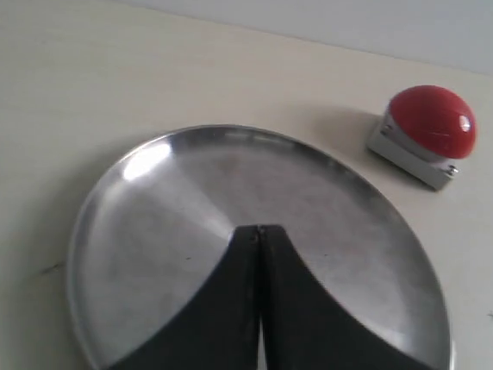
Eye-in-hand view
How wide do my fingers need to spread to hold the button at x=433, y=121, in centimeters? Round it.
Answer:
around 9 centimeters
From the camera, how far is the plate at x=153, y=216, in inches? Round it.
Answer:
around 12 inches
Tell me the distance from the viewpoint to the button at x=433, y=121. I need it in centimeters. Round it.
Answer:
around 39 centimeters
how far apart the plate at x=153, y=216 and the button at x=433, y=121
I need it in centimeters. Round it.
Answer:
around 26 centimeters
